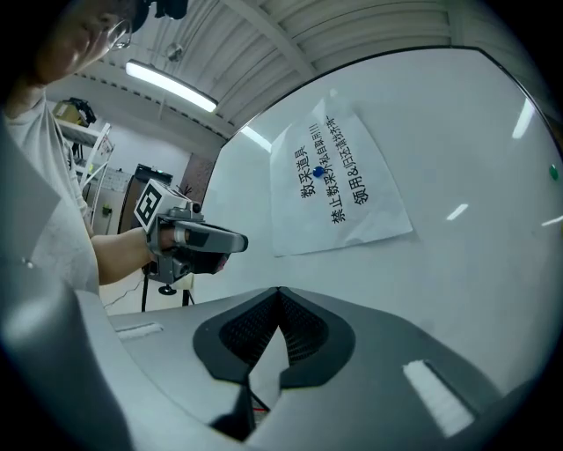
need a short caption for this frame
Fisheye view from a gripper facing a whiteboard with a printed Chinese notice, while a person at left holds another gripper device.
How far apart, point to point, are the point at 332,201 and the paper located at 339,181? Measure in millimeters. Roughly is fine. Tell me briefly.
The distance is about 31 mm.
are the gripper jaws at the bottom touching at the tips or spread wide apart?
Touching at the tips
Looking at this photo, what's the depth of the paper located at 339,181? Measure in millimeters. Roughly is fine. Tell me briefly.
182 mm or so.
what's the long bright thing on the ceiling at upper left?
It's a tube-style ceiling light that is switched on.
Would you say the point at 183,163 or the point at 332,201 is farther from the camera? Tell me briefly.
Farther: the point at 183,163
